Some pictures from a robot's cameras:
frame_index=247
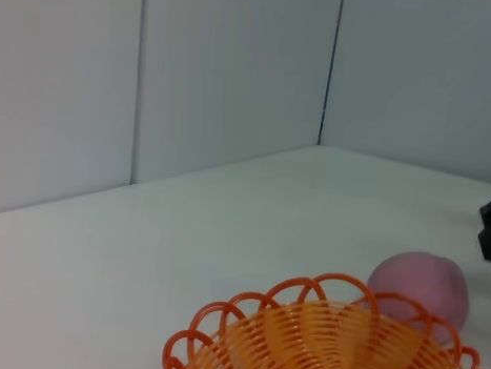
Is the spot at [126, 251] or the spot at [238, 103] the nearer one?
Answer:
The spot at [126, 251]
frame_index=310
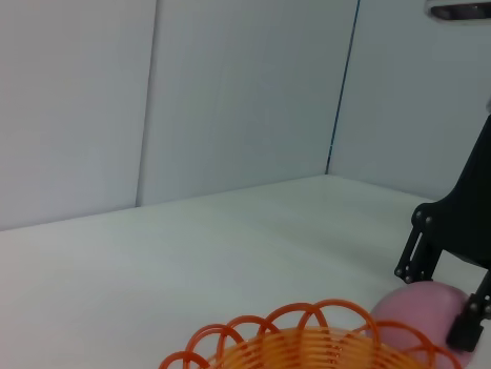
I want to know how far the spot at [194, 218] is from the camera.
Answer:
About 0.656 m
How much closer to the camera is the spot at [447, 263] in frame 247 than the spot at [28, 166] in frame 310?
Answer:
0.133 m
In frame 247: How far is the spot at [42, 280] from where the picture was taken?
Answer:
About 0.435 m
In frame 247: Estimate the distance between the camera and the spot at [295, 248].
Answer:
About 0.547 m
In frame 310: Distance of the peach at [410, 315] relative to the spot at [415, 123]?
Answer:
About 0.550 m
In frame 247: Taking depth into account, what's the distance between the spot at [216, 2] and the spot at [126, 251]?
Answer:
About 0.327 m
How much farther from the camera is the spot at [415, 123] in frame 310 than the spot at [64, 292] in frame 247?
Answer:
0.475 m
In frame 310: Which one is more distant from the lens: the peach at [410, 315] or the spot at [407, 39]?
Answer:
The spot at [407, 39]
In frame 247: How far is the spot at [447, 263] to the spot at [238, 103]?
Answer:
About 0.418 m
